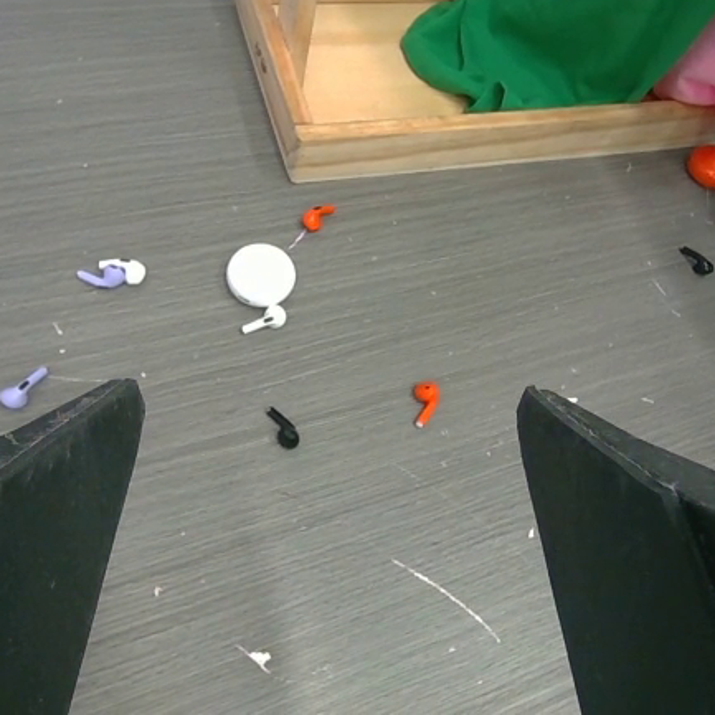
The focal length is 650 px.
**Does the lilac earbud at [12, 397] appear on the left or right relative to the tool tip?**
My answer: left.

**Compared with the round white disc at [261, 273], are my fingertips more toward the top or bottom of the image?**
The fingertips are closer to the bottom edge than the round white disc at [261, 273].

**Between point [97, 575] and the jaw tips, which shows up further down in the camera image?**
In the camera image, point [97, 575] appears further down.

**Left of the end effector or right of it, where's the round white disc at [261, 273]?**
Left, judging by the image.

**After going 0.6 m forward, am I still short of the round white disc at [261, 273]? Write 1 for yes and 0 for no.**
0

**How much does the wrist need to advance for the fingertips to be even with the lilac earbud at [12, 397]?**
Approx. 0.134 m.

